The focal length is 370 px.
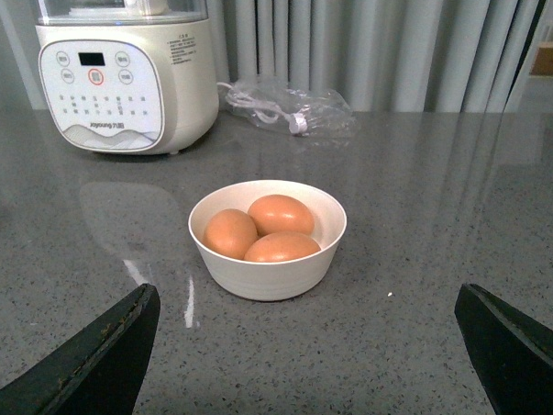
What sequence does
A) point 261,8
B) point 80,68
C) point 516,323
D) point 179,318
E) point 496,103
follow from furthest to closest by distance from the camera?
1. point 496,103
2. point 261,8
3. point 80,68
4. point 179,318
5. point 516,323

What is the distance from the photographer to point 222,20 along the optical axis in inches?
25.37

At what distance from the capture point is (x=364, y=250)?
320 millimetres

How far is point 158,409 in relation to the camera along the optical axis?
0.641 feet

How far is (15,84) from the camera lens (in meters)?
0.737

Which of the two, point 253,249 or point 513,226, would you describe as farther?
point 513,226

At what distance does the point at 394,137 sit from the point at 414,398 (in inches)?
17.59

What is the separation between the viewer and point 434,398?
199mm

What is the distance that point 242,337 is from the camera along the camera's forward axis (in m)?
0.237

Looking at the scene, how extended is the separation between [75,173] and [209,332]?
0.338 meters

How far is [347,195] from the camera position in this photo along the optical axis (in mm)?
411

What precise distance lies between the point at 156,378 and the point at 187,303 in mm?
61

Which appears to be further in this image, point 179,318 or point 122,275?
point 122,275

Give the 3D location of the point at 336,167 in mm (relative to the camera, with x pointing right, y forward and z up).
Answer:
(77, 478, 52)

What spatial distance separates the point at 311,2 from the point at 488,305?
64.4cm

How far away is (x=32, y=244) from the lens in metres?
0.329

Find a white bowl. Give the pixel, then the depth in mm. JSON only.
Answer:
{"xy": [266, 276], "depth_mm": 238}

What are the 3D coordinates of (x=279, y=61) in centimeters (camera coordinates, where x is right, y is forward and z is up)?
(0.5, 66.7, 26.7)
